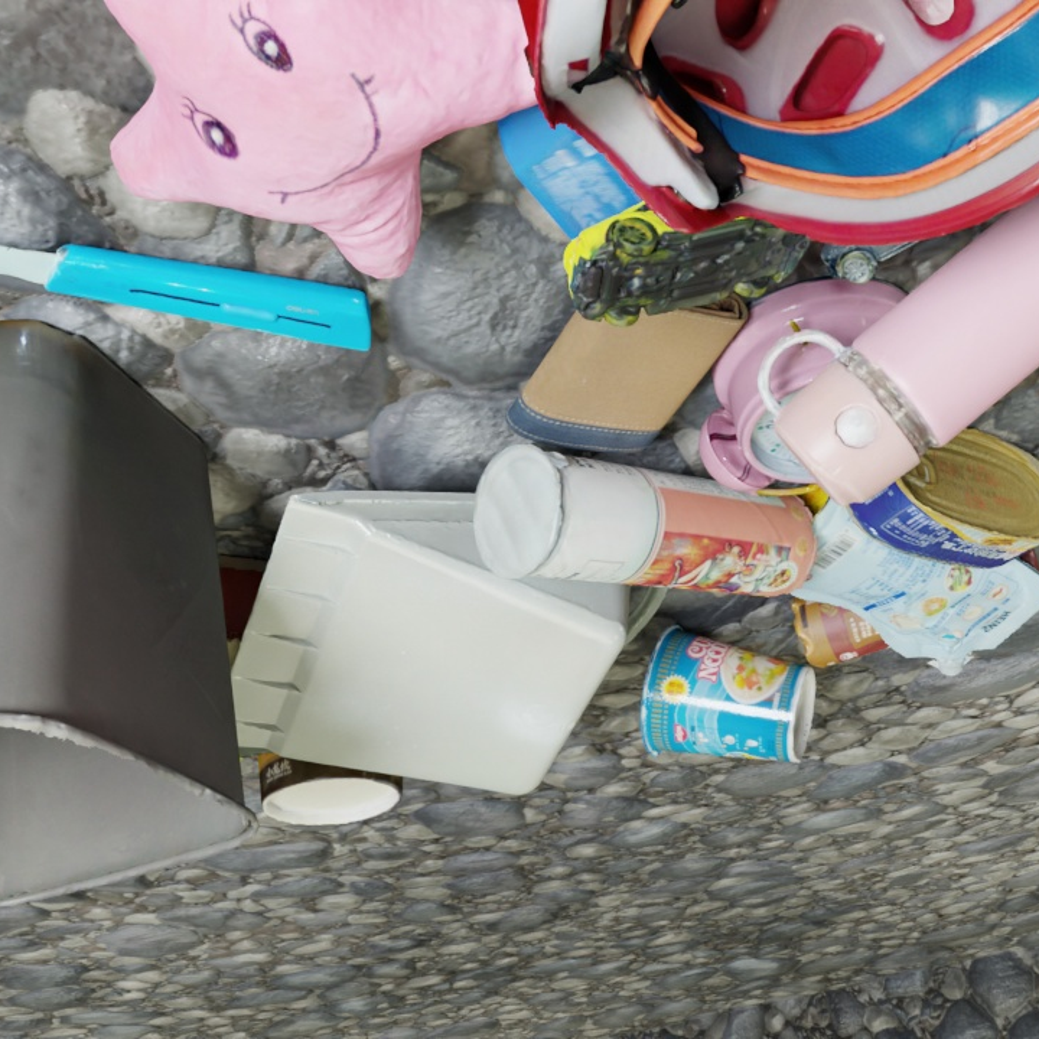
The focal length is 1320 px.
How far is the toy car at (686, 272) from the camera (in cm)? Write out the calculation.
Opposite edges: (568, 289), (809, 240)
True span parallel to the image plane ~ 9.9 cm
Span in pixels = sqrt((809 - 568)**2 + (289 - 240)**2) = 246 px
Depth = focal length * true span / span in pixels = 1320 * 9.9 / 246 = 53.1 cm
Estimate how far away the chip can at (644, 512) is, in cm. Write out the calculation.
Opposite edges: (473, 512), (816, 536)
True span parallel to the image plane ~ 19.8 cm
Span in pixels = sqrt((816 - 473)**2 + (536 - 512)**2) = 344 px
Depth = focal length * true span / span in pixels = 1320 * 19.8 / 344 = 76.0 cm
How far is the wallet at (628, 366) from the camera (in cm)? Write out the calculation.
Opposite edges: (510, 423), (747, 310)
True span parallel to the image plane ~ 13.6 cm
Span in pixels = sqrt((747 - 510)**2 + (423 - 310)**2) = 263 px
Depth = focal length * true span / span in pixels = 1320 * 13.6 / 263 = 68.3 cm
